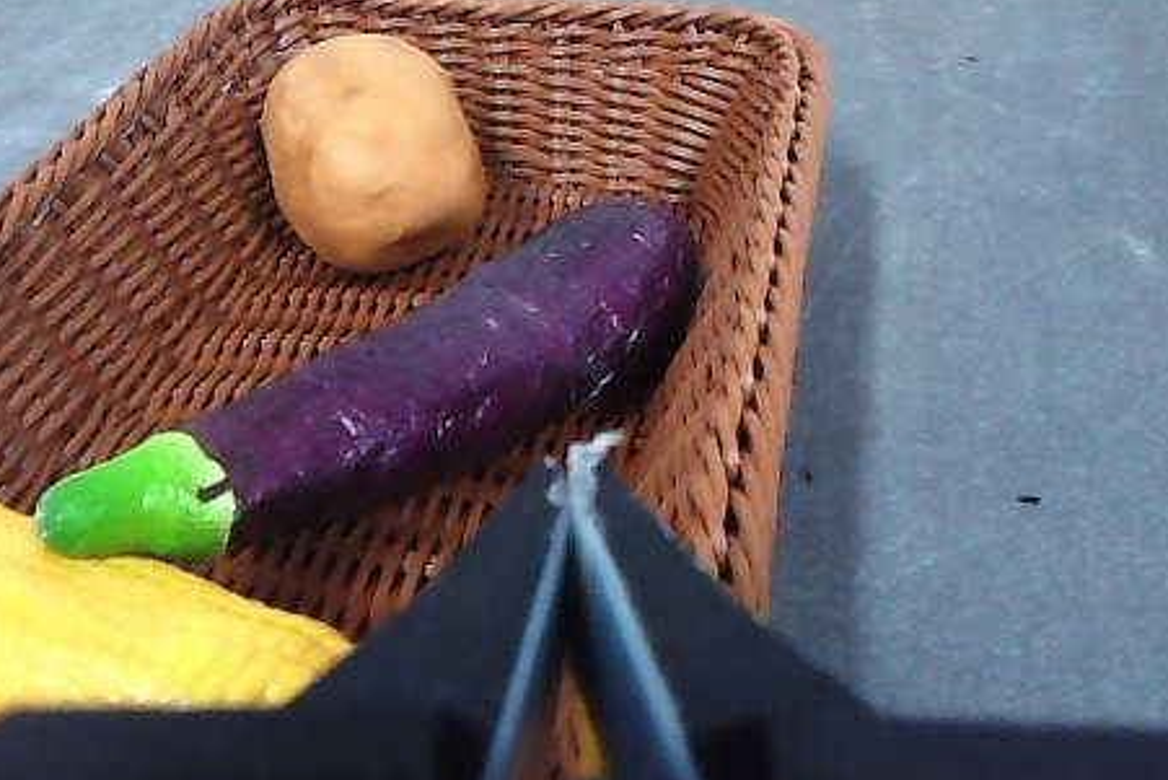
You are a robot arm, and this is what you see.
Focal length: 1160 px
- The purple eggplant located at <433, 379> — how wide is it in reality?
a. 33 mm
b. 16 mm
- a
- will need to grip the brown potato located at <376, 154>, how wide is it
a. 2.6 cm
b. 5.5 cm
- b
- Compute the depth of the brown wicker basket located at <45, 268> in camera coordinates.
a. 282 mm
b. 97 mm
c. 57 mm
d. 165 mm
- a
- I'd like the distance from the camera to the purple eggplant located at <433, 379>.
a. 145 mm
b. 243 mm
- b
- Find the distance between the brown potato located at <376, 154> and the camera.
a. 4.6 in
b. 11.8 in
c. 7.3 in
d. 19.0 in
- b
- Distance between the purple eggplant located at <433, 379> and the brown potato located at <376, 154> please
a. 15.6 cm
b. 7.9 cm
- b
